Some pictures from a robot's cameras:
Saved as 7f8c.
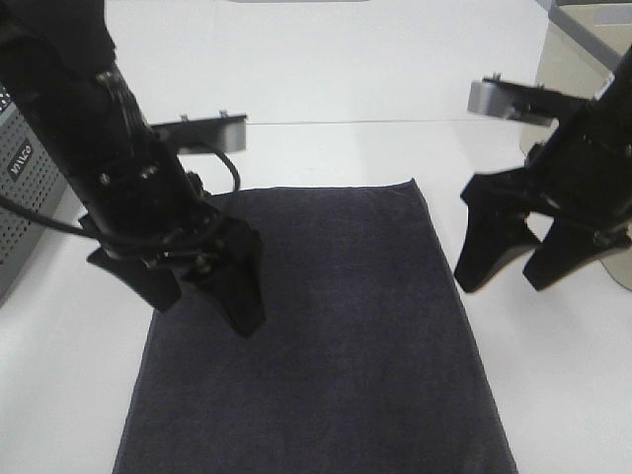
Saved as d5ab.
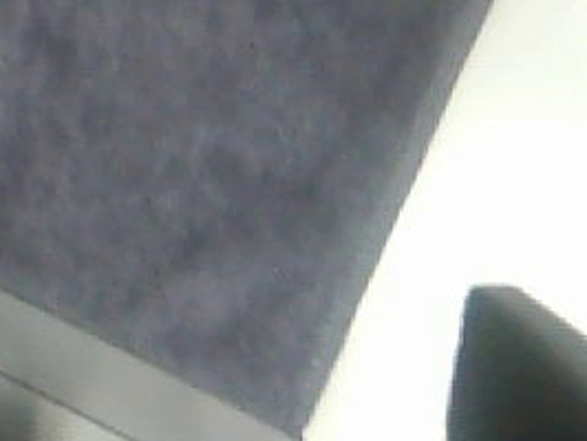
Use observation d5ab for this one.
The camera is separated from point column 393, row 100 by 0.25 m.
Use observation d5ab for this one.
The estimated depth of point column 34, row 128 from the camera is 0.27 m.
